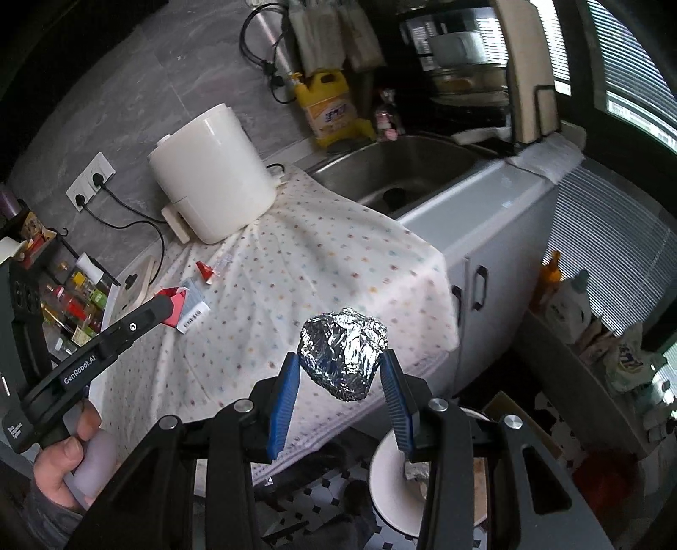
Give a pixel on the steel sink, and its distance along the optical axis in cm. -> (394, 169), 63 centimetres
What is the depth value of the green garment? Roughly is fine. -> This photo doesn't show any green garment.
Find a yellow detergent bottle. Give the pixel, then the depth in cm. -> (328, 108), 56 centimetres
For this image, determine the depth of the spot at pixel (289, 308). Roughly is fine. -> 32 centimetres
